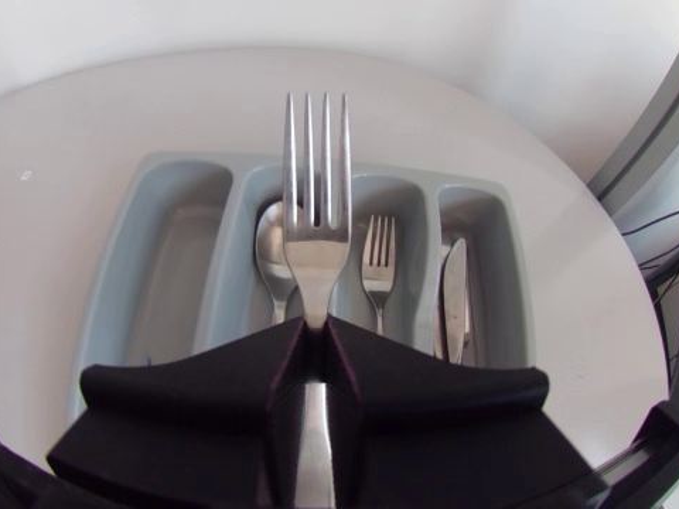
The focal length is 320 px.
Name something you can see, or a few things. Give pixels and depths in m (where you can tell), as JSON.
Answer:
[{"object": "fork", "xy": [314, 212]}, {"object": "organizer", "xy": [170, 283], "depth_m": 0.223}]

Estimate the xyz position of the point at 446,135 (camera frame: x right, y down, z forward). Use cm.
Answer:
(12.1, -13.2, 32.8)

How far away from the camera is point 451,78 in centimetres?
44.0

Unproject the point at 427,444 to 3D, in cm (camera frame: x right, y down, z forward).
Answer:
(1.4, 2.9, 4.1)

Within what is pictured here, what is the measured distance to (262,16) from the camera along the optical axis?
363mm

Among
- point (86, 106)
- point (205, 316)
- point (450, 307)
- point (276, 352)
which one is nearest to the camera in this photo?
point (276, 352)

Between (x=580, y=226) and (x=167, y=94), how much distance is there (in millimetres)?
530

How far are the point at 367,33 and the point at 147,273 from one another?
424 mm

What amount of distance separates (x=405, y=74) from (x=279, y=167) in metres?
0.288

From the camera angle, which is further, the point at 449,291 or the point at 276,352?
the point at 449,291

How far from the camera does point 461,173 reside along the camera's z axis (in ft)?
0.993

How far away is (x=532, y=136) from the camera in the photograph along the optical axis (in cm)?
35.4

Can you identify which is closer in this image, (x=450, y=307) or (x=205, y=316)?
(x=205, y=316)

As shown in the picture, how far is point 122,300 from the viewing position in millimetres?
187

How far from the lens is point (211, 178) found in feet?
0.718

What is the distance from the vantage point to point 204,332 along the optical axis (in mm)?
159

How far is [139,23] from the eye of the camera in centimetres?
34.1

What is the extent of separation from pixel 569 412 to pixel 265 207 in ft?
1.005
